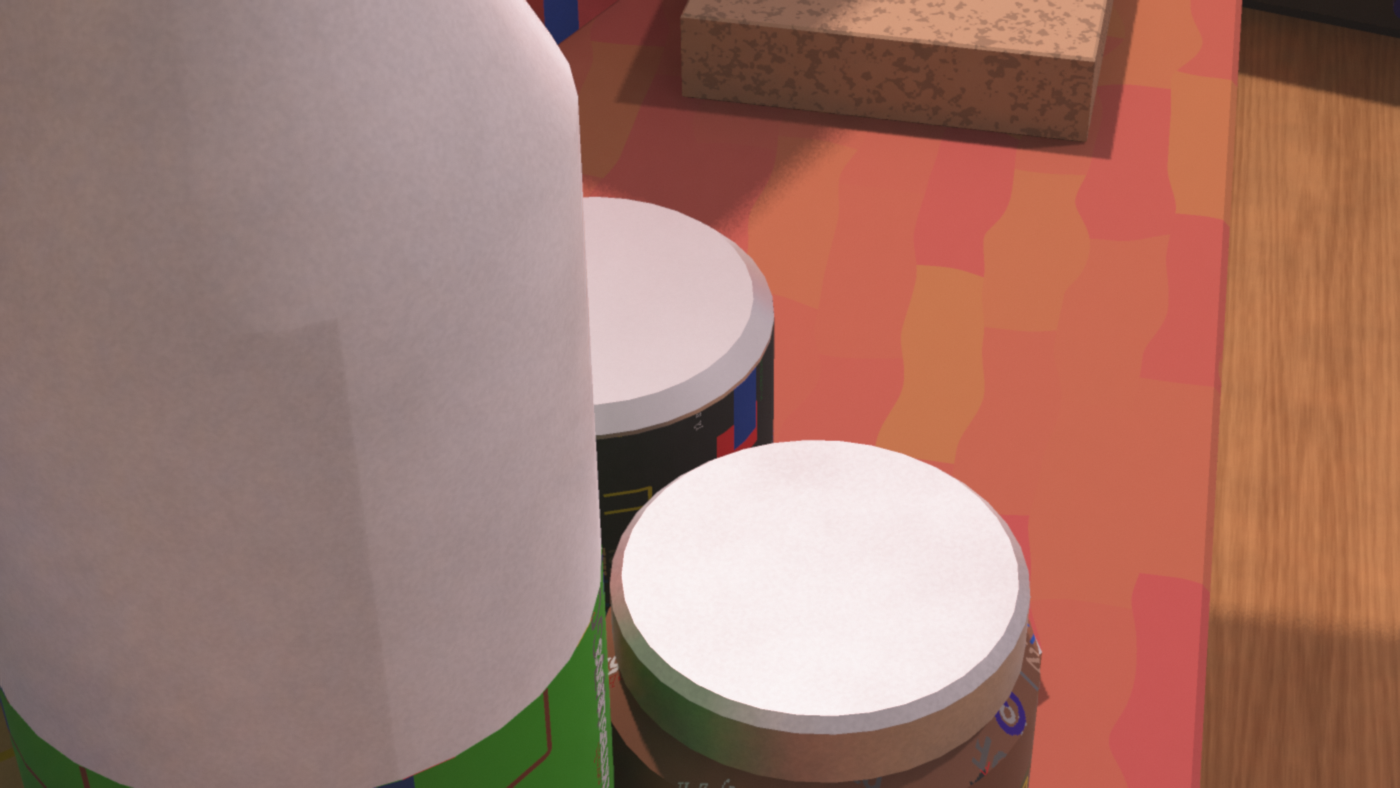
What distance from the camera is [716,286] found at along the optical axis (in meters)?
0.483

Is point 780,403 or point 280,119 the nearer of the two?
point 280,119

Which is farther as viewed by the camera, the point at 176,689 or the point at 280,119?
the point at 176,689

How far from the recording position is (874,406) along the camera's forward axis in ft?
2.053

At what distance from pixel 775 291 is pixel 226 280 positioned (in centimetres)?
39.5

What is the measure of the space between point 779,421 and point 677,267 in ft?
0.457

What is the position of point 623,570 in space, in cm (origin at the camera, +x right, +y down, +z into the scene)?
(-1.2, 2.9, 40.5)

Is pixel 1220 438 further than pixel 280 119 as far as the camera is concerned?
Yes

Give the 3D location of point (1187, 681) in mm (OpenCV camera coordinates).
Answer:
(108, 64, 552)

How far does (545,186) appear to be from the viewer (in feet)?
0.972

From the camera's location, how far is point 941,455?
611 millimetres

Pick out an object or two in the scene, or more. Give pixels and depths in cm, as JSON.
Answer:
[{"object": "jar", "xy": [820, 628], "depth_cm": 39.5}]

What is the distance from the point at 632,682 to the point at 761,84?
1.164ft

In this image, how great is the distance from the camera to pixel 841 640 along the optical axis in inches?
15.46

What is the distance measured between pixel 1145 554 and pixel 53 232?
359 millimetres

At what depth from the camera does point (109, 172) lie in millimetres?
272

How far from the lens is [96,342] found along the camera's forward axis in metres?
0.276

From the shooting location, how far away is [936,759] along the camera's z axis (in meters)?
0.394
